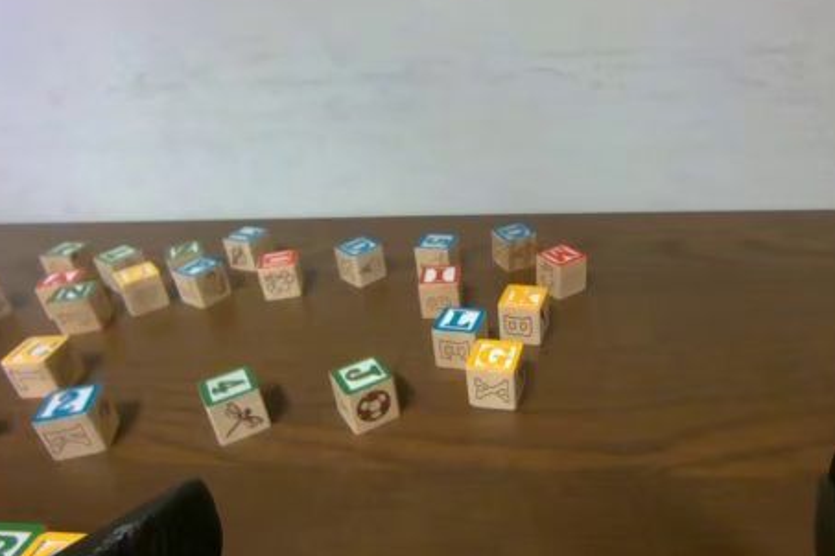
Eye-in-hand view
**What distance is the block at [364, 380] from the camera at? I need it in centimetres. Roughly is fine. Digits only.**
35

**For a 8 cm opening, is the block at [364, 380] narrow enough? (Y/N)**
Y.

